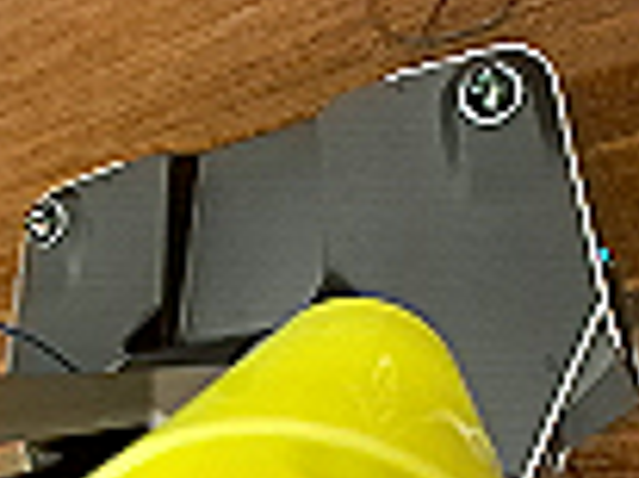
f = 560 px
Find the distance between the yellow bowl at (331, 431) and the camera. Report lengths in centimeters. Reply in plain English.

Along the camera's viewing axis, the yellow bowl at (331, 431) is 9.3 cm out.

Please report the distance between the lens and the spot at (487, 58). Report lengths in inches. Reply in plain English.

The z-distance from the camera to the spot at (487, 58) is 19.4 in.

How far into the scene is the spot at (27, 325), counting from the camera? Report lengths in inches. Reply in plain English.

From the viewpoint of this photo, the spot at (27, 325) is 27.3 in away.

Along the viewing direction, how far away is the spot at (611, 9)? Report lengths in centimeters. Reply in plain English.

In camera coordinates, the spot at (611, 9) has a depth of 60.9 cm.

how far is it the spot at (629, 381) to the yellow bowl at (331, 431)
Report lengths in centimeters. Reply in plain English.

The Euclidean distance from the spot at (629, 381) to the yellow bowl at (331, 431) measures 41.9 cm.

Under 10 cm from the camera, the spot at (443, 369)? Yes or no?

No

